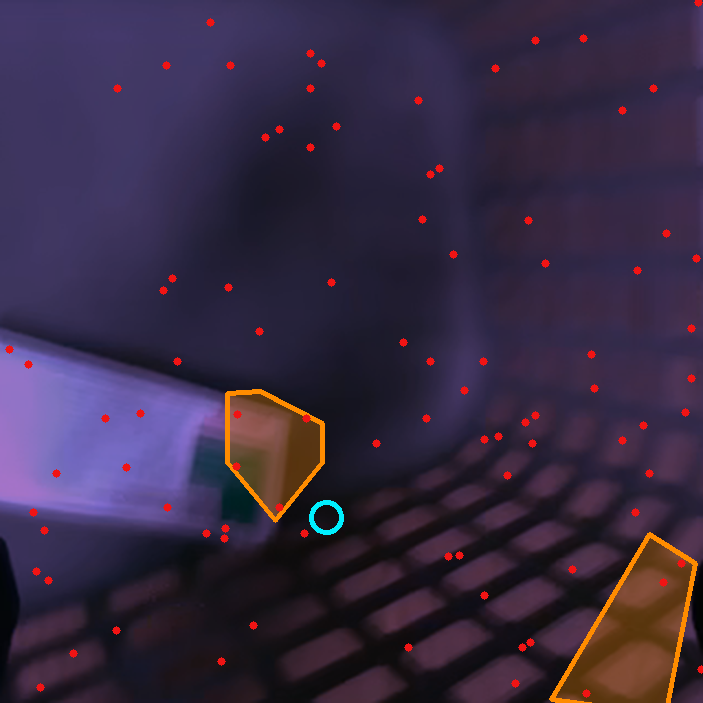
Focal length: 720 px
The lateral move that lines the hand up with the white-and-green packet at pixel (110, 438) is 87 mm to the left.
